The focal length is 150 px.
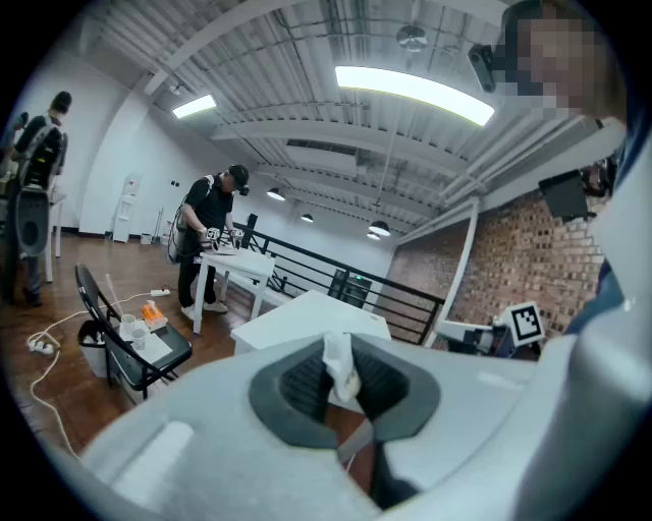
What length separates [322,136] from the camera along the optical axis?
196.0 cm

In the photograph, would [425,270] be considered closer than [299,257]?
Yes

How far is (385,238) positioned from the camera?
4.99 metres

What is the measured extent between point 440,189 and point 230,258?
3.14 m

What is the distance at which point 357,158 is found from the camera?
7.502 feet

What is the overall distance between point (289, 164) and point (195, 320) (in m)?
4.20

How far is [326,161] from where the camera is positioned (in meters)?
2.60

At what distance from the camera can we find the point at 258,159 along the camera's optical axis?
12.817ft

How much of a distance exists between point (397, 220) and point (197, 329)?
5392 millimetres

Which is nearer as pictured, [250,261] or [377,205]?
[250,261]

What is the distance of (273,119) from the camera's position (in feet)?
6.99

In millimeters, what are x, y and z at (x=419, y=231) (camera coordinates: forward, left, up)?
(3922, -2474, 725)

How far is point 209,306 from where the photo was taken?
140.8 centimetres

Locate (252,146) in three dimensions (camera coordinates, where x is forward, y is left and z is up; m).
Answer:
(3.218, 2.054, 2.913)

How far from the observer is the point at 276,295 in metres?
2.34

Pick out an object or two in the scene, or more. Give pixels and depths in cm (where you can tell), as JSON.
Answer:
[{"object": "table", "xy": [294, 314], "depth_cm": 67.6}, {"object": "tissue", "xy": [341, 365]}]

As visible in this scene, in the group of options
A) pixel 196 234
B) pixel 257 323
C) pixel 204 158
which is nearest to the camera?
pixel 257 323

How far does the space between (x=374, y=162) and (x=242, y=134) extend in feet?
8.71
